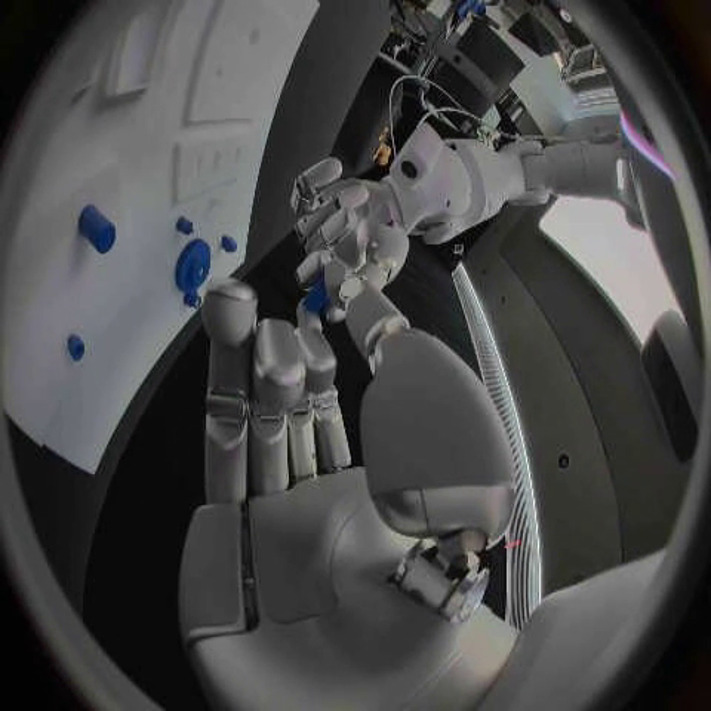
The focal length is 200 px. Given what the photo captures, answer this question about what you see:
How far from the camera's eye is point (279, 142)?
0.860 feet

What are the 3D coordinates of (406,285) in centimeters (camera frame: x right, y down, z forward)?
(53.0, -52.0, 176.9)

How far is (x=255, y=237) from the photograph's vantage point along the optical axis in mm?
379

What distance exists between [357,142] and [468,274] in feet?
7.191

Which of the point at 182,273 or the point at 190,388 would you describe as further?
the point at 190,388

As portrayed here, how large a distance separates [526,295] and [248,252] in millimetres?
2263

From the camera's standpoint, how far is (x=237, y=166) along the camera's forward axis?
198 mm

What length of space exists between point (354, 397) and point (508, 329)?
1730mm

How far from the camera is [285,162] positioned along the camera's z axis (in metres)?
0.320

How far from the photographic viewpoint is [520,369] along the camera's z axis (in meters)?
1.379

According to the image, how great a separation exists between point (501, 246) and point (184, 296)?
291.2 centimetres

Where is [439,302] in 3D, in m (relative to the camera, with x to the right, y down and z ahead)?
(0.970, -0.453, 2.011)

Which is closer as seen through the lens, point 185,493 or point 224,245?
point 224,245

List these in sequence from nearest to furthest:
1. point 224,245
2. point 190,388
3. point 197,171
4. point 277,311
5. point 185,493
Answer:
1. point 197,171
2. point 224,245
3. point 185,493
4. point 190,388
5. point 277,311

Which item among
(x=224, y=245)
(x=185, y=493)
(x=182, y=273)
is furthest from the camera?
(x=185, y=493)

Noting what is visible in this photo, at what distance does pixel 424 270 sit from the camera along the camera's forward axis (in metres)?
2.217

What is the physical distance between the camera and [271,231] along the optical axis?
0.447 metres

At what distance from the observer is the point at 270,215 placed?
391 mm

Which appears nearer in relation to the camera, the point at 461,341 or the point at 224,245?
the point at 224,245

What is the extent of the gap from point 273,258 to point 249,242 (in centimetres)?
77.5

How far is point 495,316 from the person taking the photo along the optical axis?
1824mm

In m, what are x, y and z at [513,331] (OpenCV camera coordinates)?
(1.588, -0.187, 1.554)

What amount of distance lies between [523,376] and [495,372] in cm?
31.5
